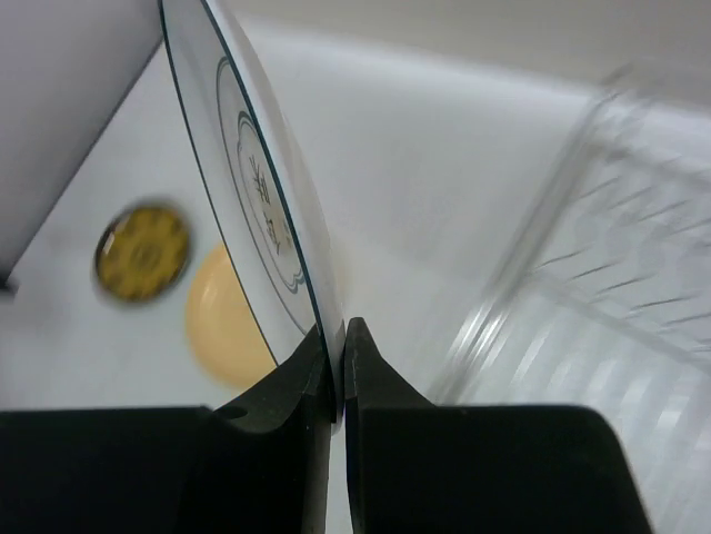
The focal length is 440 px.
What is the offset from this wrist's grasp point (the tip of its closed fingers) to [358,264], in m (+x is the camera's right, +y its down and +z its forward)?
(0.006, -0.026, 0.381)

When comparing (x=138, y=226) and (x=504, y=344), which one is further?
(x=138, y=226)

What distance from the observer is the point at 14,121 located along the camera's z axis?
2.257 ft

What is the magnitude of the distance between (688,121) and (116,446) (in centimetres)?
61.6

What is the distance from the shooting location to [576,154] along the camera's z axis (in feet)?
1.662

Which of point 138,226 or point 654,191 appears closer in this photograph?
point 654,191

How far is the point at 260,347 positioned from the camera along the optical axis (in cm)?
52.5

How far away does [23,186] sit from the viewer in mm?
730

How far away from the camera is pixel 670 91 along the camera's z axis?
464 millimetres

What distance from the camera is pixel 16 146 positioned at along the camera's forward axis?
2.300 ft

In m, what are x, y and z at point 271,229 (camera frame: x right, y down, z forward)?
(-0.033, -0.015, 0.169)

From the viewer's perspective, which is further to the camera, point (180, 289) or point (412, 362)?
point (180, 289)

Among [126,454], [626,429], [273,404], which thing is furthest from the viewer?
[626,429]

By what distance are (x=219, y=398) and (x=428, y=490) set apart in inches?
20.97

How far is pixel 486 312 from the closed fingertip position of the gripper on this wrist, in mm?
353

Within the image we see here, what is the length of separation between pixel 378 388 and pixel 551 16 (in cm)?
50.1

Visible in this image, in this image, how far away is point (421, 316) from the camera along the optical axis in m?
0.488

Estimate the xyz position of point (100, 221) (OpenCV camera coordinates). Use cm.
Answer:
(-39.4, -7.4, 66.6)

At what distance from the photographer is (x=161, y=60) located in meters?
0.764

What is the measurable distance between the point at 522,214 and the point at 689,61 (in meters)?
0.210

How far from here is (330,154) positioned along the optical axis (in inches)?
23.56

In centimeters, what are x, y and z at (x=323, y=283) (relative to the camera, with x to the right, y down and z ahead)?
(-0.9, 0.3, 11.2)

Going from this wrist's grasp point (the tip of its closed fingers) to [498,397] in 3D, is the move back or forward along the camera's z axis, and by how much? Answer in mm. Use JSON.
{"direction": "forward", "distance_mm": 289}

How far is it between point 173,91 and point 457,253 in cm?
55.2

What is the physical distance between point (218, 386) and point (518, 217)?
0.403 meters

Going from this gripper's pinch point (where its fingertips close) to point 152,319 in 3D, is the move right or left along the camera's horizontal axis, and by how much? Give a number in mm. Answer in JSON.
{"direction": "left", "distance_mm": 267}

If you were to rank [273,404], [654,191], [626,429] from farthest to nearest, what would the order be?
[654,191]
[626,429]
[273,404]
